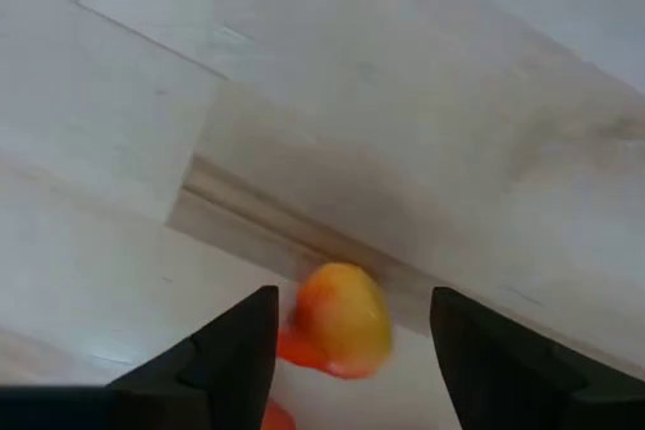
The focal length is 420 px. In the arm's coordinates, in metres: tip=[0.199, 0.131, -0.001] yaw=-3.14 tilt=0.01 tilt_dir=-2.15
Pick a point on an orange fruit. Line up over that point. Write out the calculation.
Orange fruit: at (343, 319)
Where the gripper would land: (357, 303)
Gap right in the picture: about -0.004 m
Gap up in the picture: about -0.003 m
Picture right, in the arm's axes = (cos(yaw), sin(yaw)) = (cos(-3.14), sin(-3.14)) = (-1.000, -0.002)
Picture up, in the arm's axes = (-sin(yaw), cos(yaw)) = (0.002, -1.000)
Move = gap right * picture right + gap up * picture up = -0.004 * (-1.000, -0.002) + (-0.003) * (0.002, -1.000) = (0.004, 0.003) m
New position = tip + move = (0.199, 0.131) + (0.004, 0.003) = (0.203, 0.134) m
Distance to move = sqrt(0.004^2 + 0.003^2) = 0.005 m
Lined up before moving (within 0.02 m)? 0.005 < 0.02, so yes
